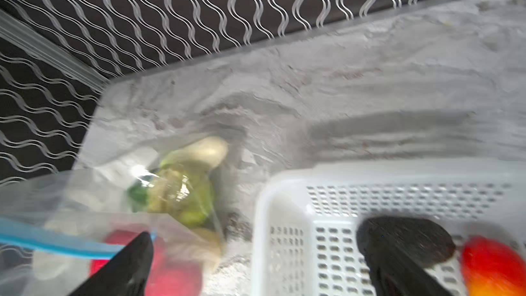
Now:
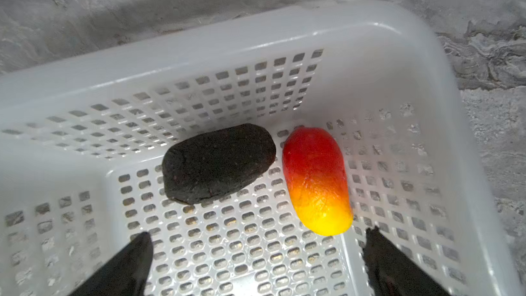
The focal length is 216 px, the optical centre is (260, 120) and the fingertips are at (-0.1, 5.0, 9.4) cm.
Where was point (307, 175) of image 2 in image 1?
[492, 279]
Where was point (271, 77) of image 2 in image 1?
[461, 192]
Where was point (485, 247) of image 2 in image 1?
out of view
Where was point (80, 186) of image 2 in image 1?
[299, 224]
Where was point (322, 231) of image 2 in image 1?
out of view
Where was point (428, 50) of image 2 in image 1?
out of view
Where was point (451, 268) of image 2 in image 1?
out of view
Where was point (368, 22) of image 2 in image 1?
out of view
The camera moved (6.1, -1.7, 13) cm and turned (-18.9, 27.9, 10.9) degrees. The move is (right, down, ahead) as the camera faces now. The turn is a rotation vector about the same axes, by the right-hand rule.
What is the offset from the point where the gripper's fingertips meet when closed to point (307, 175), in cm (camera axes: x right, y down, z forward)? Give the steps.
Same point in image 1: (492, 279)
Lens distortion: small, but non-square pixels can throw off triangulation
Estimated depth ≈ 15.2 cm
Right of the camera ≈ 3.3 cm
Down from the camera ≈ 3.6 cm
From the fingertips = (right, down, depth) - fingertips = (3.3, 3.6, 15.2) - (-0.1, 5.0, 9.4) = (3.4, -1.4, 5.8) cm
Is that point where the fingertips would close? no
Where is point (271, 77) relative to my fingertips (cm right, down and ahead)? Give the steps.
Same point in image 1: (461, 192)
Lens distortion: small
Without the rotation = (461, 192) rotated by (18.9, -27.9, -10.9) degrees = (317, 89)
Disparity in x = 317 - 271 = 46 px
Pixels from centre = 317 - 260 = 57 px
Depth = (focal length · move right - pixels from centre · move ahead) / disparity = (216 · 6.1 - 57 · 13) / 46 = (1317.6 - 741) / 46 = 576.6 / 46 = 12.5 cm
Right of the camera = (x - centre x) · depth / focal length = (271 - 260) · 12.5 / 216 = 0.6 cm
Down from the camera = (y - centre y) · depth / focal length = (77 - 120) · 12.5 / 216 = -2.5 cm
From the fingertips = (right, down, depth) - fingertips = (0.6, -2.5, 12.5) - (-0.1, 5.0, 9.4) = (0.7, -7.5, 3.1) cm
Is that point where the fingertips would close? no
